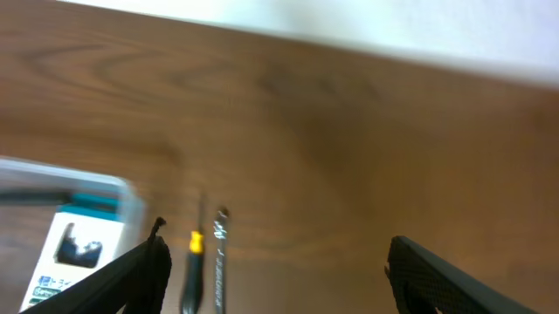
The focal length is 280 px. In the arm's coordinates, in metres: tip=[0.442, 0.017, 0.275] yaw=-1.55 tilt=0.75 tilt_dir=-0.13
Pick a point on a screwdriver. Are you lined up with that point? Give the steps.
Screwdriver: at (193, 292)
Where the gripper would land if lowered straight down: (246, 250)
Offset right in the picture ≈ -0.062 m
Offset up in the picture ≈ -0.049 m
Picture right, in the arm's axes = (cos(yaw), sin(yaw)) = (cos(-1.55), sin(-1.55)) = (0.021, -1.000)
Picture up, in the arm's axes = (-sin(yaw), cos(yaw)) = (1.000, 0.021)
Move = offset right × picture right + offset up × picture up = -0.062 × (0.021, -1.000) + (-0.049) × (1.000, 0.021) = (-0.050, 0.061) m
Goal = tip + move = (0.442, 0.017) + (-0.050, 0.061) = (0.392, 0.078) m
Distance to move = √((-0.050)² + 0.061²) = 0.079 m
Lined up (within 0.02 m)? 0.079 ≥ 0.02, so no
